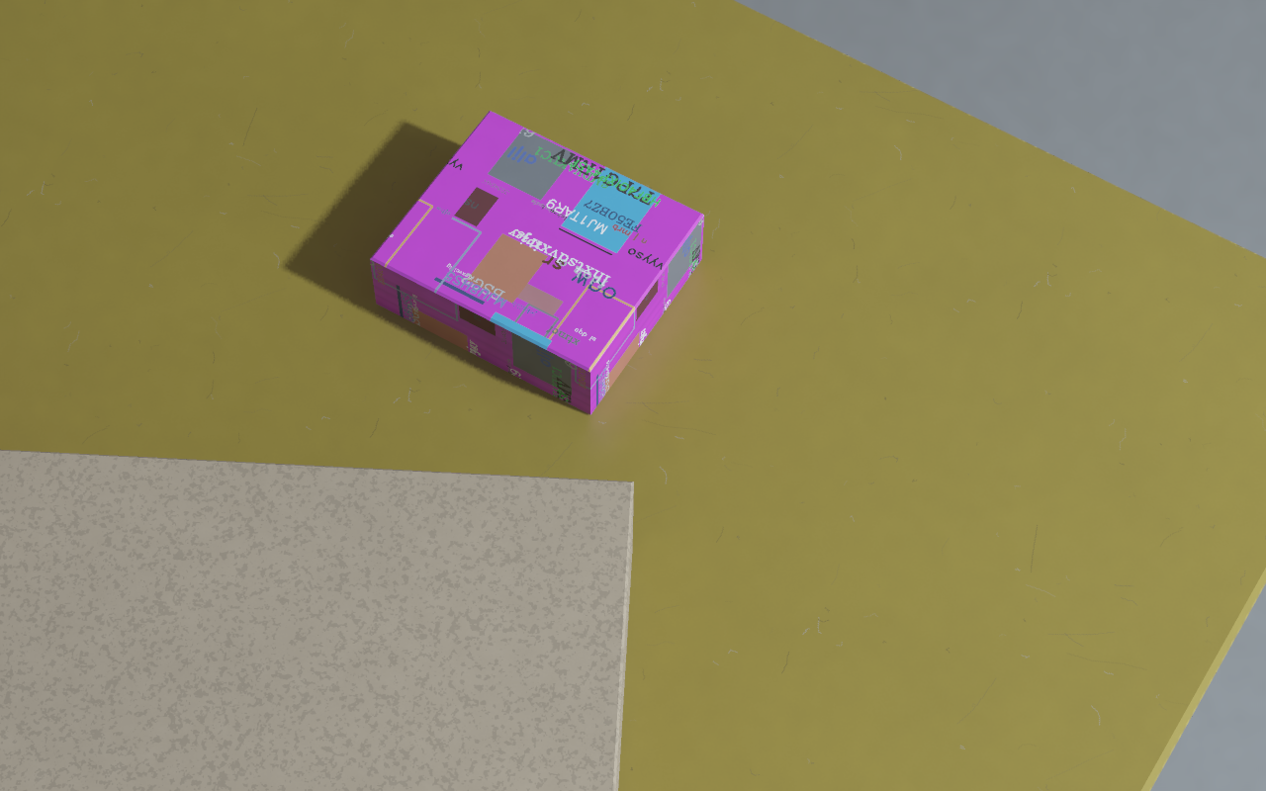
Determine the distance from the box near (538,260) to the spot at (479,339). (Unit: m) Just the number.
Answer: 0.033
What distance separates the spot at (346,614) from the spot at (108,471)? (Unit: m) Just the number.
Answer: 0.090
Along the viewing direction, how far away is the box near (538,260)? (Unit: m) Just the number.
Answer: 0.796
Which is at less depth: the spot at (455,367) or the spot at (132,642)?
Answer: spot at (132,642)
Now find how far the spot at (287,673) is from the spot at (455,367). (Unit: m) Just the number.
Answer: 0.149
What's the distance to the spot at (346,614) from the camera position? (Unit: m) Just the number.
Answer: 0.706
